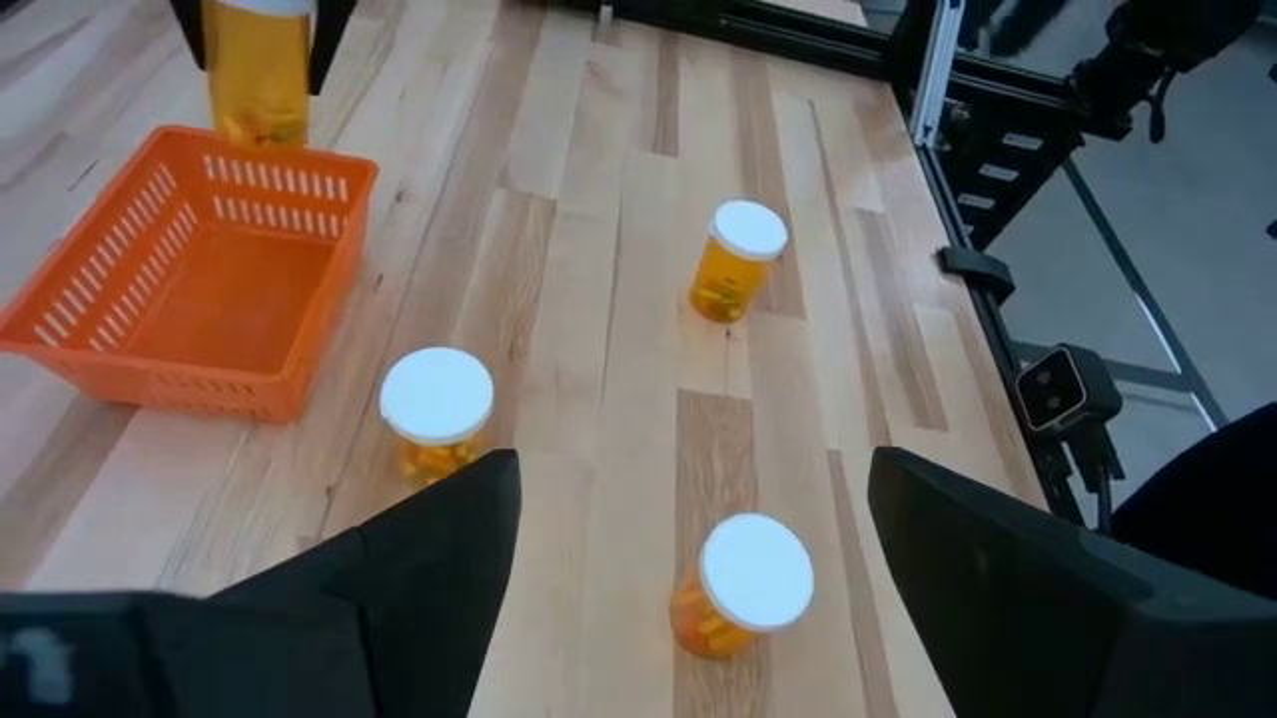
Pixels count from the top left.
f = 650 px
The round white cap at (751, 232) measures 4.4 cm across.
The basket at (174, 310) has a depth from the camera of 33.2 cm.
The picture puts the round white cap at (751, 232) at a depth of 37.5 cm.
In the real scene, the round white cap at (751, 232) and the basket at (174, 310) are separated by 31.3 cm, point to point.
